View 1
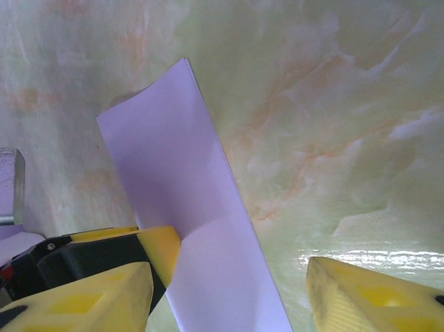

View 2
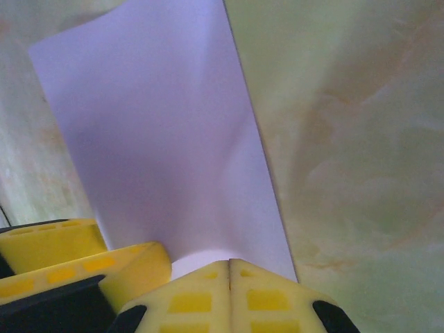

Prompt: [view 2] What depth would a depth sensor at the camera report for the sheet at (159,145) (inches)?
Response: ~4.2 inches

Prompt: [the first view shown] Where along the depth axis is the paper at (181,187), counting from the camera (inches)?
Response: ~7.2 inches

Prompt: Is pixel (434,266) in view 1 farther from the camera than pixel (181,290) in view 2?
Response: Yes

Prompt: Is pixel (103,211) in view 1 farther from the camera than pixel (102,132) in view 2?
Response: Yes

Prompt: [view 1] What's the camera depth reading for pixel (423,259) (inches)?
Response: ~3.9 inches

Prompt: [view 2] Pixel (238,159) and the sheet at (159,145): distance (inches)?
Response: ~1.5 inches

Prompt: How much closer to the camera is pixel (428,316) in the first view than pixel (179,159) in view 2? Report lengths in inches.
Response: 1.8 inches

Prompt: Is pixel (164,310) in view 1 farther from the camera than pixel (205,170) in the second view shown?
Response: Yes

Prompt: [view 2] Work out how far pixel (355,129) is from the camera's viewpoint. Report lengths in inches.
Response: ~2.4 inches

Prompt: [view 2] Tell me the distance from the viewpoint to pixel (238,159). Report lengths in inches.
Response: ~3.4 inches

